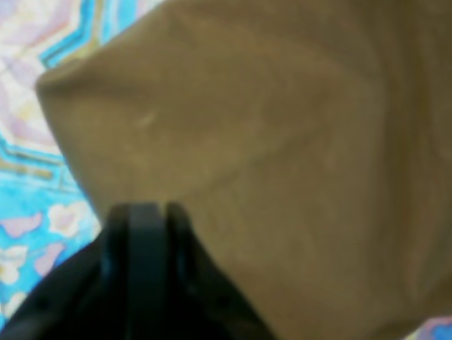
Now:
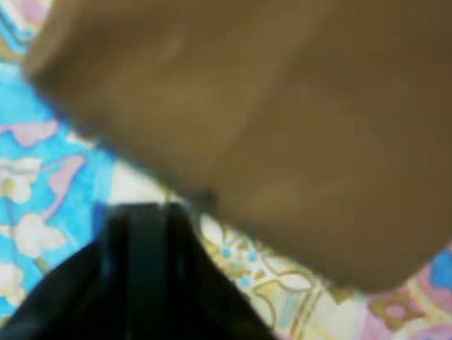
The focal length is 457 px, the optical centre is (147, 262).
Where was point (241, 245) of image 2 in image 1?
hidden
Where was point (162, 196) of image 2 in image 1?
hidden
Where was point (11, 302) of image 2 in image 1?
out of view
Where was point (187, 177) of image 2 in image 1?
hidden
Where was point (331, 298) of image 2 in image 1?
out of view
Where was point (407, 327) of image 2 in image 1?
out of view
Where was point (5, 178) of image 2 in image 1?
out of view
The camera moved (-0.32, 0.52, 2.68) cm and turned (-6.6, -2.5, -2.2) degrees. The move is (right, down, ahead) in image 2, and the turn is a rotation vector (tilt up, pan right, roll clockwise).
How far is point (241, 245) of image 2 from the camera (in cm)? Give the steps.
Same point in image 1: hidden, so can't triangulate
Depth ≈ 14.7 cm
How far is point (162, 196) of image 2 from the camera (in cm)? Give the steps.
Same point in image 1: hidden, so can't triangulate
Depth ≈ 14.0 cm
